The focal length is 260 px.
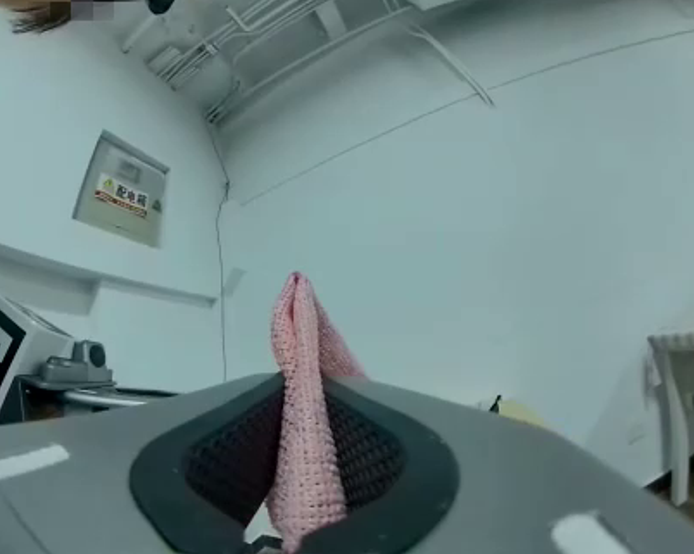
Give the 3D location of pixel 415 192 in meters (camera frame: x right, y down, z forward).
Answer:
(0.339, -0.401, 1.225)

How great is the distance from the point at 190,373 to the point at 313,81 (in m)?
2.112

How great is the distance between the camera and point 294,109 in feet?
5.370

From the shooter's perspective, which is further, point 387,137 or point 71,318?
point 387,137

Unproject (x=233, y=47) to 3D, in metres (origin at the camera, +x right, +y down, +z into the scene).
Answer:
(-0.744, -1.632, 1.310)

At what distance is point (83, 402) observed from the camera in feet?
0.343

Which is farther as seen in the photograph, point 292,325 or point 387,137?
point 387,137

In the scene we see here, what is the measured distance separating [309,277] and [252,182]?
0.842m

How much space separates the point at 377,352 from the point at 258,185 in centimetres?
127.6

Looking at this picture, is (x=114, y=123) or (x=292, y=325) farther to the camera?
(x=114, y=123)

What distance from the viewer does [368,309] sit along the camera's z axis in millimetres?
1197

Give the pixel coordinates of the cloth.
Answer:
[304,408]

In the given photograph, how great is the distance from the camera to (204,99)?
1.579m

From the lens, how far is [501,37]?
1.169 metres

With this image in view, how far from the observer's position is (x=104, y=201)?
847 mm

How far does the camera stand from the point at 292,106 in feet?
5.430

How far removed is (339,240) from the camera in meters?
1.314

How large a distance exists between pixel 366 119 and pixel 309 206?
63.5 centimetres
